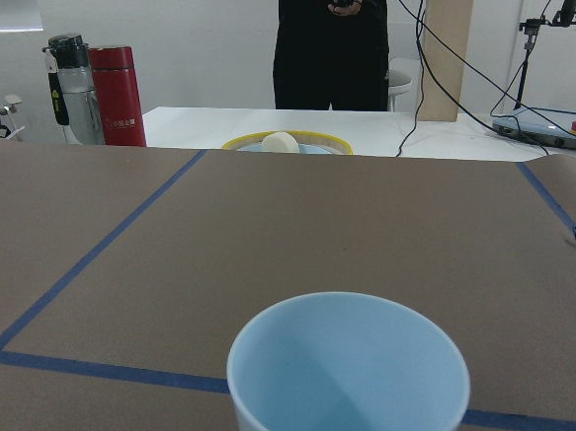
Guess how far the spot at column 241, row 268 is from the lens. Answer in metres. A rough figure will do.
approximately 0.37 metres
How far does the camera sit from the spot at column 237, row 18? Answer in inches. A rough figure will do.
approximately 92 inches
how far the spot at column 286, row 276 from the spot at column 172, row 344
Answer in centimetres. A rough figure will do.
approximately 10 centimetres
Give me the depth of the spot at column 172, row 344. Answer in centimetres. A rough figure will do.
approximately 29 centimetres
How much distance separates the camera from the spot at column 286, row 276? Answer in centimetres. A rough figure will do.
approximately 35 centimetres
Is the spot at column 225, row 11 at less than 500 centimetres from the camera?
yep
